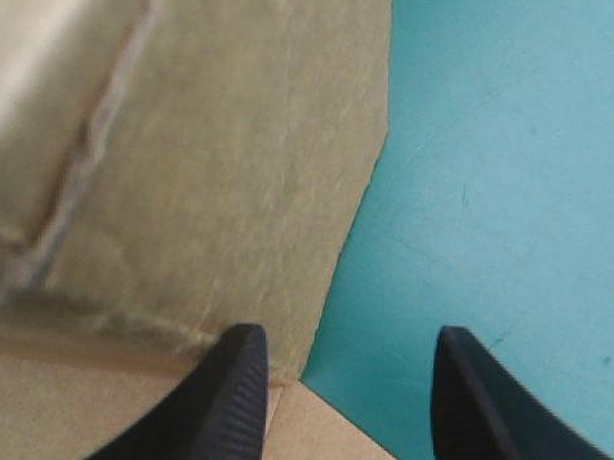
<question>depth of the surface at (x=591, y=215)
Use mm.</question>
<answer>230 mm</answer>
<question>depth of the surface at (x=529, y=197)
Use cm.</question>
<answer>23.5 cm</answer>
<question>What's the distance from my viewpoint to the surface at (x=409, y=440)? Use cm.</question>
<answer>22.8 cm</answer>
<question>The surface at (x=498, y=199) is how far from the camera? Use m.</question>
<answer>0.236 m</answer>
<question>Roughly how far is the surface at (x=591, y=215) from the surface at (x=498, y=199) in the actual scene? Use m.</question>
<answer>0.034 m</answer>
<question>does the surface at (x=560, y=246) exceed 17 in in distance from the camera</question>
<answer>No</answer>
